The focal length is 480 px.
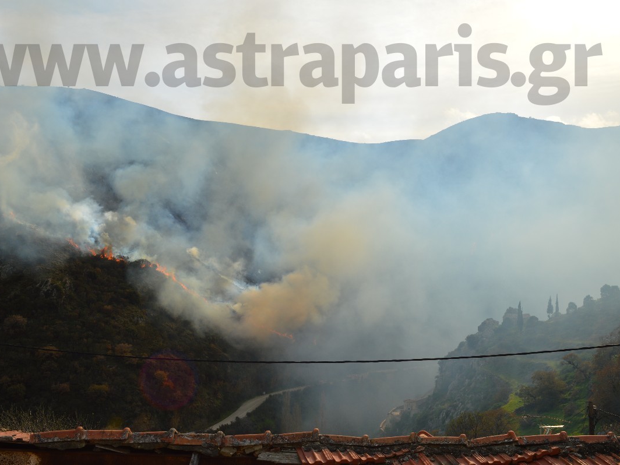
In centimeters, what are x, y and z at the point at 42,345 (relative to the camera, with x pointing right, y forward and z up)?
(-3546, 6405, -1495)

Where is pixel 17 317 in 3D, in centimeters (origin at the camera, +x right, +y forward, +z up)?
(-3935, 6483, -1146)

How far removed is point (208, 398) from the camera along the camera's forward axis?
2882 inches

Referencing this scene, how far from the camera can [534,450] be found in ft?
36.5

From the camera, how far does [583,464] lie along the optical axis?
34.2 feet

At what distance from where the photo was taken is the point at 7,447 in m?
10.2

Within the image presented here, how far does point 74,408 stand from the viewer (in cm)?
5686

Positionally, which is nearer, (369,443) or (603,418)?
(369,443)

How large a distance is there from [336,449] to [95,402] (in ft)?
184

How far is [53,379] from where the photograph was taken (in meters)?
59.5

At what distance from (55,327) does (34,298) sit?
632cm

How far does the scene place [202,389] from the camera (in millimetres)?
73882

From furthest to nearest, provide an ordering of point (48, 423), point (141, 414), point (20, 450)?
point (141, 414)
point (48, 423)
point (20, 450)

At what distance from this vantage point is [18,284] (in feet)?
230

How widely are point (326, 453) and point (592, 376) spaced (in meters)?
65.6

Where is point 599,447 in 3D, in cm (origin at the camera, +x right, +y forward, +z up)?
(653, 1100, -486)

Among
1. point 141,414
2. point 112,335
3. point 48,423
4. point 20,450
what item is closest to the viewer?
point 20,450

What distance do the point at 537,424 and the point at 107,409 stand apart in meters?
51.5

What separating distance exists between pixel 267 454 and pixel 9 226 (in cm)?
8004

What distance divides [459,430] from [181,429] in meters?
35.3

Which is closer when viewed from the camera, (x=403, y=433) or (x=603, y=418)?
(x=603, y=418)

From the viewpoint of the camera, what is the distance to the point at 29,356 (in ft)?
202

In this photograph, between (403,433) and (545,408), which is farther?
(403,433)
